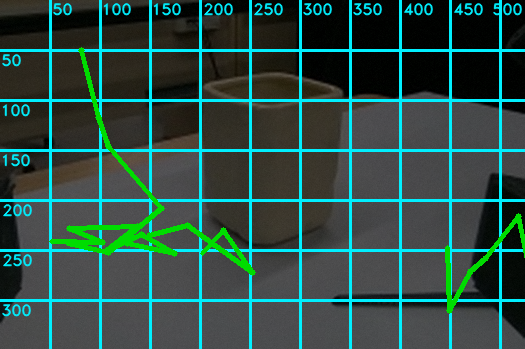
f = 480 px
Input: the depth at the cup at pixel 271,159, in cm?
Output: 31.2 cm
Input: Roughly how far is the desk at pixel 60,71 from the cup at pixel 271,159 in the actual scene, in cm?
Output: 126.7 cm
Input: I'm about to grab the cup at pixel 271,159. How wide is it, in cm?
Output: 9.6 cm
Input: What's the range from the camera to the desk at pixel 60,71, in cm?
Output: 145.9 cm
